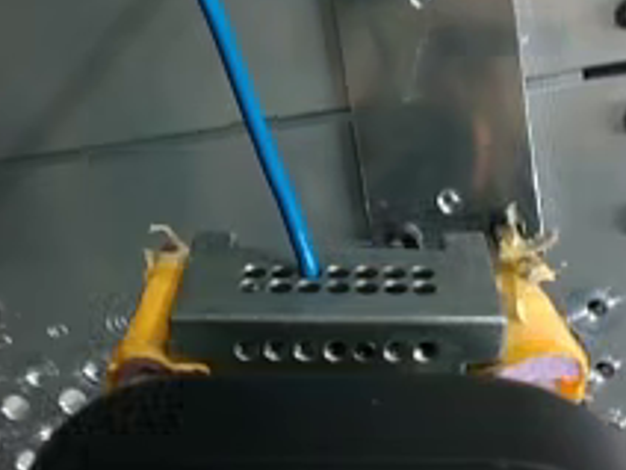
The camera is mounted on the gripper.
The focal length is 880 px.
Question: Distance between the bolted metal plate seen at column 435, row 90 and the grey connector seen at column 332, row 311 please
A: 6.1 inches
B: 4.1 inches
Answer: A: 6.1 inches

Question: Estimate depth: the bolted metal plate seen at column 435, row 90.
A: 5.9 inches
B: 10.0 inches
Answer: B: 10.0 inches

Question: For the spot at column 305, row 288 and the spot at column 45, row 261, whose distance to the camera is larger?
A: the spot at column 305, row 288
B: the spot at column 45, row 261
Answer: B: the spot at column 45, row 261

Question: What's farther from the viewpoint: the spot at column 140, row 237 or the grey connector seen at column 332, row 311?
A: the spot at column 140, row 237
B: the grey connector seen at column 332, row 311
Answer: A: the spot at column 140, row 237

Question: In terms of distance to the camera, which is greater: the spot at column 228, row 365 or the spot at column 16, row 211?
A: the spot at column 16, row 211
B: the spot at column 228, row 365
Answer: A: the spot at column 16, row 211

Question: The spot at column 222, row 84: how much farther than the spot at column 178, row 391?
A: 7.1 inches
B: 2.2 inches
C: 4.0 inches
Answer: A: 7.1 inches

